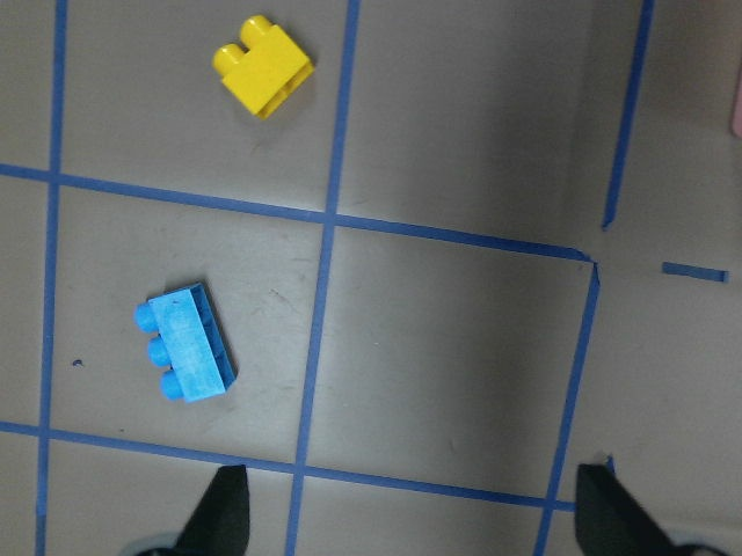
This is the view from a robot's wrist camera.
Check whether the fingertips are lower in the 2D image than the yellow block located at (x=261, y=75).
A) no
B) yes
B
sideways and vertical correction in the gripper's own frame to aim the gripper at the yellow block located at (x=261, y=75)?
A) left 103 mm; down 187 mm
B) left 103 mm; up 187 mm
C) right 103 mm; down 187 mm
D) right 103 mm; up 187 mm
B
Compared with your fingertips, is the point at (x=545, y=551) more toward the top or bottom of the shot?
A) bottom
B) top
A
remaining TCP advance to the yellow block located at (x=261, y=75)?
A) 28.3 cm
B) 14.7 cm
A
